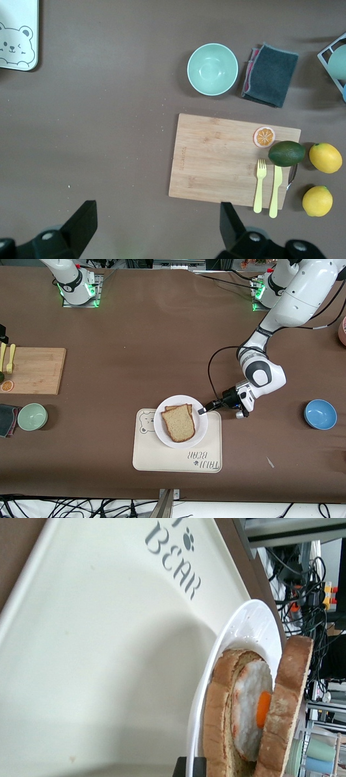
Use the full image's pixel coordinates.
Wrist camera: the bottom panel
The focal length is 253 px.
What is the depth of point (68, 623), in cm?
14.2
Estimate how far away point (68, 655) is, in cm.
14.4
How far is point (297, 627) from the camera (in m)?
0.794
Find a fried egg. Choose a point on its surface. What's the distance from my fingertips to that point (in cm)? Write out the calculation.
Where the fingertips would meet: pixel (191, 771), depth ≈ 16.4 cm
Fried egg: pixel (247, 712), depth ≈ 20.1 cm
Forward = object depth − fingertip depth = 20.1 − 16.4 = 3.7 cm
Right of the fingertips ≈ 4.3 cm
Down from the fingertips ≈ -3.3 cm
Straight-line distance = √(forward² + right² + down²) = √(3.7² + 4.3² + (-3.3)²) = 6.6 cm
